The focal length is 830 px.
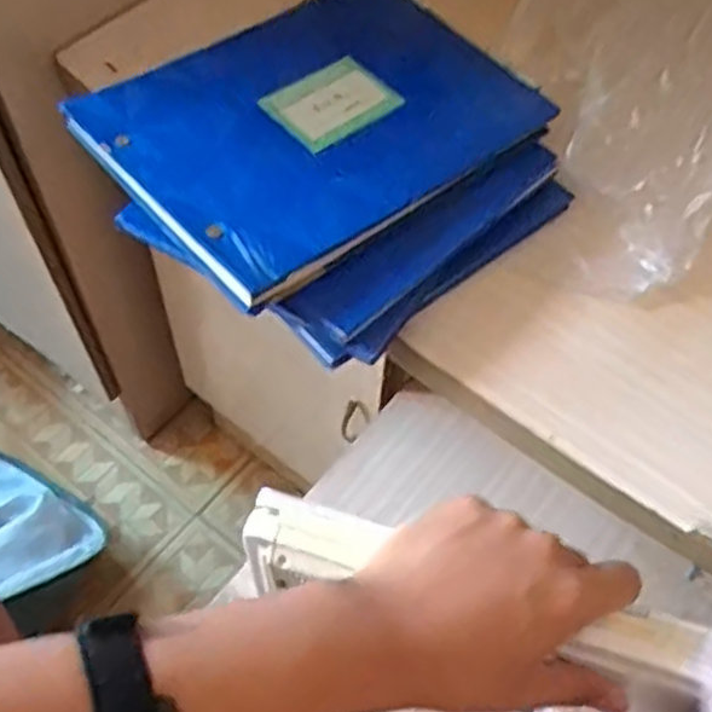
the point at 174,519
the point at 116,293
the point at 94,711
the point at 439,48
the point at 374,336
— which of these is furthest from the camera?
the point at 174,519

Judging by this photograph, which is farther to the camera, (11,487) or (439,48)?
(11,487)

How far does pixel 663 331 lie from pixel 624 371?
4.0cm

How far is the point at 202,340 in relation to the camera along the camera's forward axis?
3.412ft

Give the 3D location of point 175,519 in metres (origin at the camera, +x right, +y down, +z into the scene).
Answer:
(-0.239, 0.216, 1.101)

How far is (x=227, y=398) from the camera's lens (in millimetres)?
1097

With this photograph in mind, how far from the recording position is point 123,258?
3.094 feet

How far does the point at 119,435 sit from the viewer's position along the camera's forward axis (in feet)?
3.810

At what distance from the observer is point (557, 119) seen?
57.1cm

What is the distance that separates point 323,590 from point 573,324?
0.851 ft

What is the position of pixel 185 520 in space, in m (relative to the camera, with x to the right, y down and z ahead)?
(-0.227, 0.218, 1.103)

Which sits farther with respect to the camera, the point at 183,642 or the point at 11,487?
the point at 11,487

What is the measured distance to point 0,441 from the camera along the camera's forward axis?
1184 mm

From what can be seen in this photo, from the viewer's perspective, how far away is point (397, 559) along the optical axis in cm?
37.1

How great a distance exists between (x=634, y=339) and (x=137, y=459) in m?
0.809

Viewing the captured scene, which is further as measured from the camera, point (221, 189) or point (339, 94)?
point (339, 94)

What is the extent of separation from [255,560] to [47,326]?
118.5 cm

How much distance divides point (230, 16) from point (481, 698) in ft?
1.934

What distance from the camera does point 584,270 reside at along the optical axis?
0.539 m

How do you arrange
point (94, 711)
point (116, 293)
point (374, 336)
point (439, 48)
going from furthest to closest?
point (116, 293) → point (439, 48) → point (374, 336) → point (94, 711)

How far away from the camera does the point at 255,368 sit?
109.0cm

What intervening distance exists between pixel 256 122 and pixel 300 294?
0.413 ft

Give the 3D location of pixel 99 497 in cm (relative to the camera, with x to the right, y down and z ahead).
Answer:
(-34.4, 19.0, 111.4)
